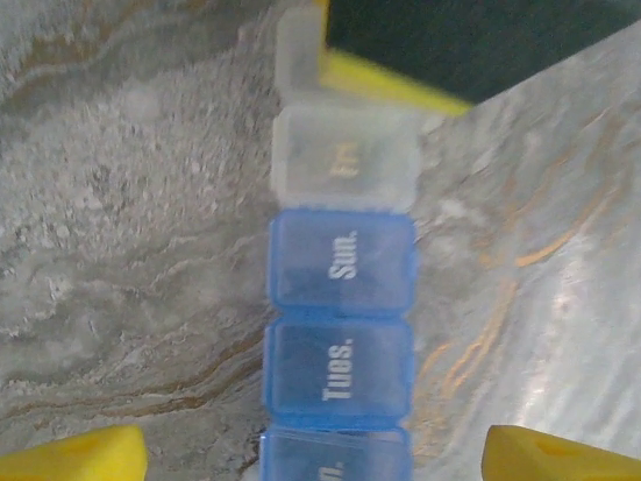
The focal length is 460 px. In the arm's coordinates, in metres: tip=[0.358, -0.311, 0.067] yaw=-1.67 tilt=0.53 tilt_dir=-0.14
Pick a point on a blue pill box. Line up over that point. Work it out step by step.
Blue pill box: pixel (337, 262)
Where the gripper would land: (312, 423)
Error right in the picture ≈ 0.008 m
Error up in the picture ≈ 0.043 m
Picture right, in the arm's axes = (cos(yaw), sin(yaw)) = (cos(-1.67), sin(-1.67)) = (-0.099, -0.995)
Picture up, in the arm's axes = (-sin(yaw), cos(yaw)) = (0.995, -0.099)
Move = error right × picture right + error up × picture up = 0.008 × (-0.099, -0.995) + 0.043 × (0.995, -0.099) = (0.042, -0.012) m
New position = tip + move = (0.358, -0.311) + (0.042, -0.012) = (0.400, -0.323) m
Length of the move = √(0.042² + (-0.012)²) = 0.044 m
Already lined up (within 0.02 m)? 0.044 ≥ 0.02, so no
